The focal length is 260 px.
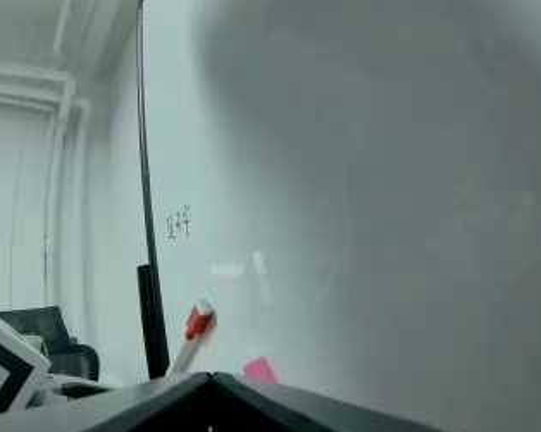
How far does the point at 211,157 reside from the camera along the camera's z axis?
209 mm

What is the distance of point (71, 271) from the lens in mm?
1393

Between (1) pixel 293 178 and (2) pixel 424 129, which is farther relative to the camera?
(1) pixel 293 178

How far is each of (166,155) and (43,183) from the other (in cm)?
191.8

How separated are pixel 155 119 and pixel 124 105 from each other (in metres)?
1.752

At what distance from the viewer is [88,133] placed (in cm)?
182.3

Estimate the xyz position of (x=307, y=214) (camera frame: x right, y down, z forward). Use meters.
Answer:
(0.020, -0.001, 0.142)

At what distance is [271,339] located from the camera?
0.148m

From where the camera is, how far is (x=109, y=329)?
1454mm

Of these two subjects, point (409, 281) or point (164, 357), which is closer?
point (409, 281)

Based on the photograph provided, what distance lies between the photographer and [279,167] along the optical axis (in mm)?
158

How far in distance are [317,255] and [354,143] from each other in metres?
0.058

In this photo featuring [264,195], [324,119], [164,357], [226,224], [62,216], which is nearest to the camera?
[324,119]

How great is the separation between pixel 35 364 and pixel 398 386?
17.3 centimetres

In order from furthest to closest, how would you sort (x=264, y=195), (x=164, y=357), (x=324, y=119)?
(x=164, y=357) > (x=264, y=195) > (x=324, y=119)

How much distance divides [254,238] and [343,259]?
62 millimetres

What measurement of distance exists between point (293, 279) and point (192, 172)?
0.140 metres

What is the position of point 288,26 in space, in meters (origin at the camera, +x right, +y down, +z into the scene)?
(0.017, -0.126, 0.159)

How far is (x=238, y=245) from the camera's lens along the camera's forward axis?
17.7cm

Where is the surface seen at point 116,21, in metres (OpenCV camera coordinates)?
(-1.167, -1.667, 1.667)

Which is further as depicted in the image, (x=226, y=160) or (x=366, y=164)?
(x=226, y=160)

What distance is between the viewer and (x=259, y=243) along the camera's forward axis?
6.44 inches

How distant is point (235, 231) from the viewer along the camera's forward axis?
181 mm
